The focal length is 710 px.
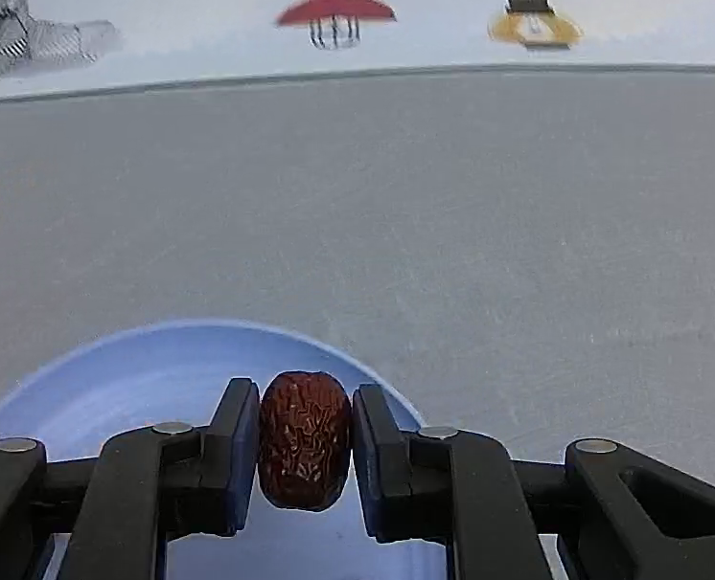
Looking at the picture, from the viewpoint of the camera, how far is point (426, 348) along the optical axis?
307 mm

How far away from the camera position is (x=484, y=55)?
443 mm

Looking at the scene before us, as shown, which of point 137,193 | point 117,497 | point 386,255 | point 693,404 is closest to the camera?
point 117,497

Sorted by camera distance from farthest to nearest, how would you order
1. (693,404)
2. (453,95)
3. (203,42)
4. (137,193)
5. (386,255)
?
(203,42) > (453,95) > (137,193) > (386,255) > (693,404)

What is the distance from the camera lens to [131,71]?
1.471 feet

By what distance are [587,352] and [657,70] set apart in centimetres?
23.8

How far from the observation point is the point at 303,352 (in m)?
0.28

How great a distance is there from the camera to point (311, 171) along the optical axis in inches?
15.01

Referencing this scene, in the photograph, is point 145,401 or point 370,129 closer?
point 145,401

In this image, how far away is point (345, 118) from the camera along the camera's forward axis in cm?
41.0

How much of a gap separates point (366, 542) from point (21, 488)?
0.19m

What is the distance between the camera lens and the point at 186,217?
36.4 centimetres

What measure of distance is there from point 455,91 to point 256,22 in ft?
0.50

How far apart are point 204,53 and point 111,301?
0.686 ft

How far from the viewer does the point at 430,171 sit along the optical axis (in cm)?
37.8

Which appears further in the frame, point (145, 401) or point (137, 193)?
point (137, 193)

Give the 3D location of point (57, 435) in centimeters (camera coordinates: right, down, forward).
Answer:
(-12.1, 6.1, 27.1)

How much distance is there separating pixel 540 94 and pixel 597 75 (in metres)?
0.05

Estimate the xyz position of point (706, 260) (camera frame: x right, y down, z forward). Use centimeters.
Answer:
(17.5, -1.2, 32.9)

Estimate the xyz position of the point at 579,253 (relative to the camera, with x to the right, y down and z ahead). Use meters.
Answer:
(0.107, -0.017, 0.336)

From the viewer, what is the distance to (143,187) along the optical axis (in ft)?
1.25

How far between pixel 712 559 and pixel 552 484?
0.03 meters

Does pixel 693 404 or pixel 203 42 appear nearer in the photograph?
pixel 693 404
